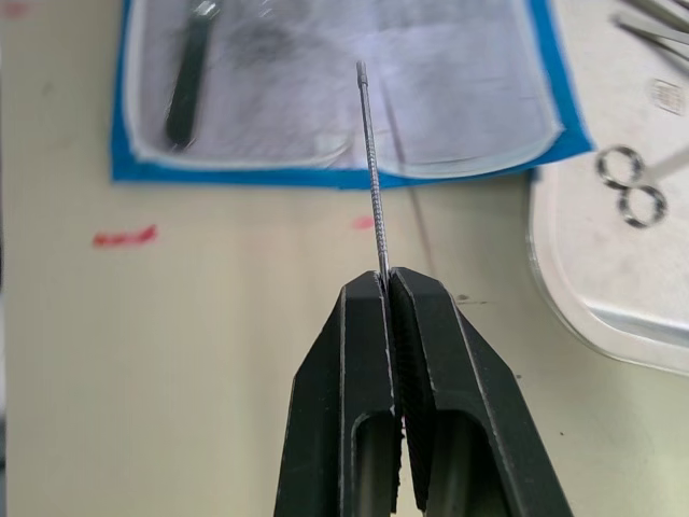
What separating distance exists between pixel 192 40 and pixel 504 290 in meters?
0.165

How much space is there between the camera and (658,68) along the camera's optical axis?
0.826 feet

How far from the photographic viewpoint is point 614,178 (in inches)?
8.86

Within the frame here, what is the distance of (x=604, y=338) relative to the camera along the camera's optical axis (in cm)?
17.4

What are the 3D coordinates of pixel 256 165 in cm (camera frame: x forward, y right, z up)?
(15.7, -3.3, 3.3)

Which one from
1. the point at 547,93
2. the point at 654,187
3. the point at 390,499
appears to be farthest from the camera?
the point at 654,187

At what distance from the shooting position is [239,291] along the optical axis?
15.9 centimetres

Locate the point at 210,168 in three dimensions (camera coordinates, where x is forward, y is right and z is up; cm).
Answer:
(15.5, -5.0, 3.2)

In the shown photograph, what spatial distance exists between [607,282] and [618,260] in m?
0.016

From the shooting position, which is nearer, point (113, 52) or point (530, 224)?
point (113, 52)

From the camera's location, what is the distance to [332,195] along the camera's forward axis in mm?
175

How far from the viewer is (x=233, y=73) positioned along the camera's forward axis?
166 millimetres

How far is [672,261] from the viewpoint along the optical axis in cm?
22.7

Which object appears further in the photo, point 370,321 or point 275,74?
point 275,74

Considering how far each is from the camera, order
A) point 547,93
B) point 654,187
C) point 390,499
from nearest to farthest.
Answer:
point 390,499
point 547,93
point 654,187

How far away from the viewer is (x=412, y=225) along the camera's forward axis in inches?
7.05

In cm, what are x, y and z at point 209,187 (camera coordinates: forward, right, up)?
(16.0, -5.2, 2.6)

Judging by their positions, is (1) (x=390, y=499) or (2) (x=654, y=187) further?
(2) (x=654, y=187)

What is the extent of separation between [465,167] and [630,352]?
0.341 feet

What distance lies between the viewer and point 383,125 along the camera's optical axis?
174mm

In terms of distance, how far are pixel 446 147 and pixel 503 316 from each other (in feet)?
0.250

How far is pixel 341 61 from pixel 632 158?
0.172m

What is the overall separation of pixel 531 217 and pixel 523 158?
0.095ft
